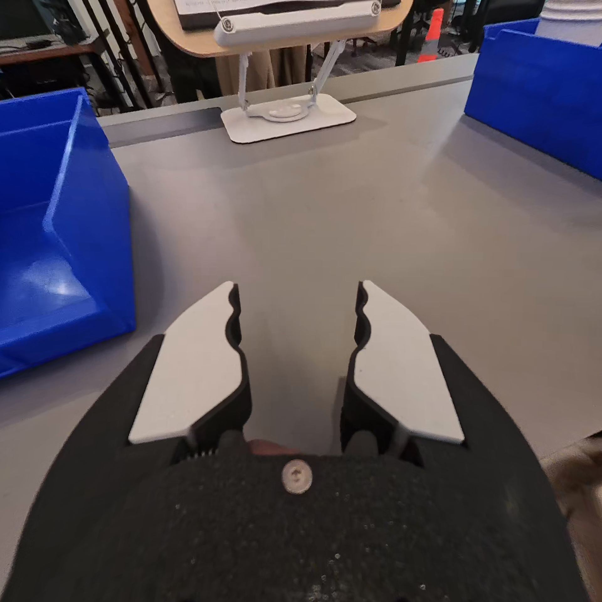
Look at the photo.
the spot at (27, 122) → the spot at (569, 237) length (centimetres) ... 56.5
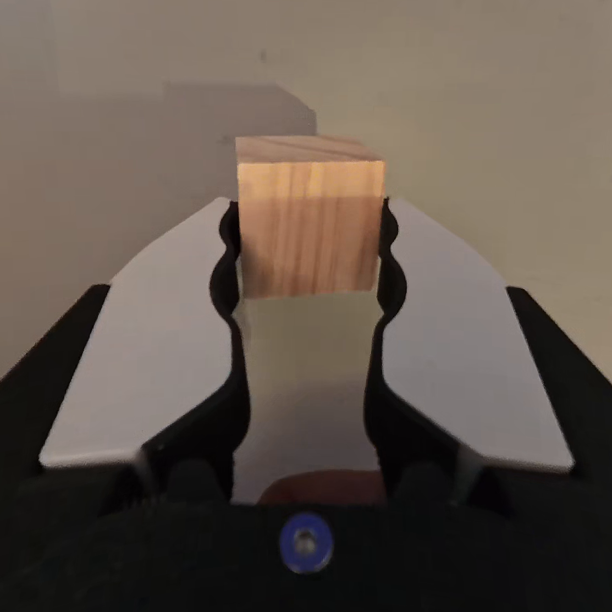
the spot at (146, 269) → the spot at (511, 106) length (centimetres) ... 15.6
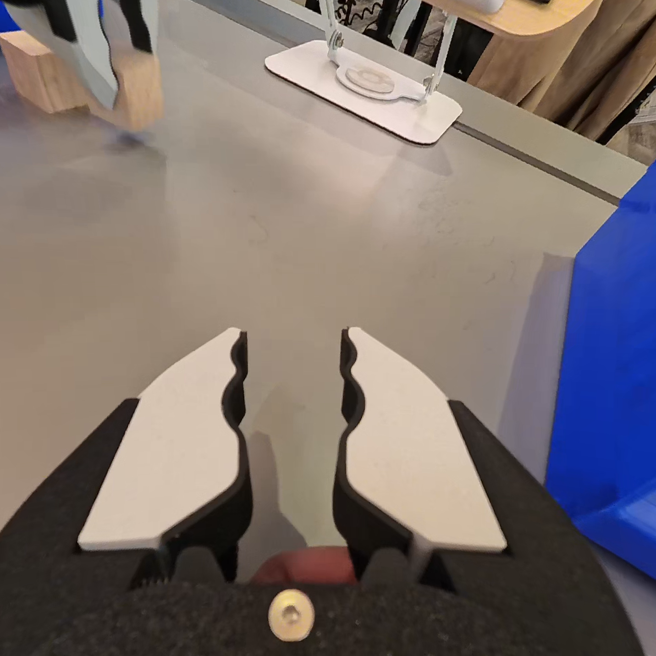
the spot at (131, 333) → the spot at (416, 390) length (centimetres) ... 16.2
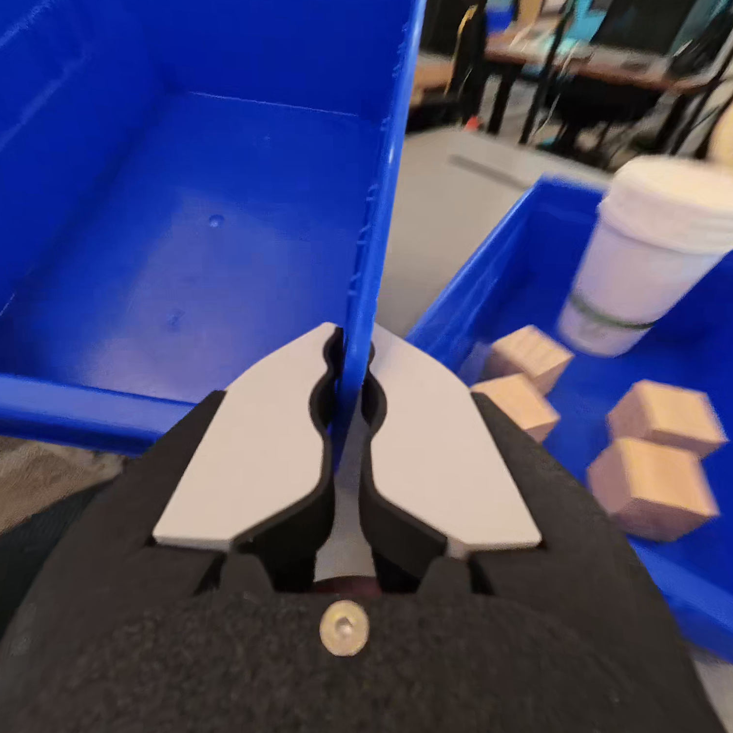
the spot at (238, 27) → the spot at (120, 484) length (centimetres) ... 31.1
